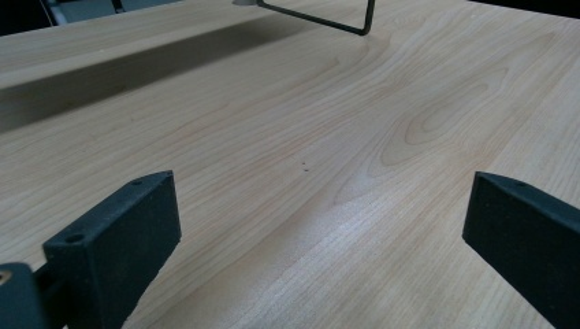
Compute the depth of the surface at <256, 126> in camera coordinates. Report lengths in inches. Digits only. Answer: 7
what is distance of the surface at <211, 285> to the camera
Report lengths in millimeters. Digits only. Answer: 104
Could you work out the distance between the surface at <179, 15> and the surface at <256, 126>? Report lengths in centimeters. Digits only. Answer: 23
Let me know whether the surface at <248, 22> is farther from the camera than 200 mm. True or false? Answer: true
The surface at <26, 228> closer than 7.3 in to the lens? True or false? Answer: true
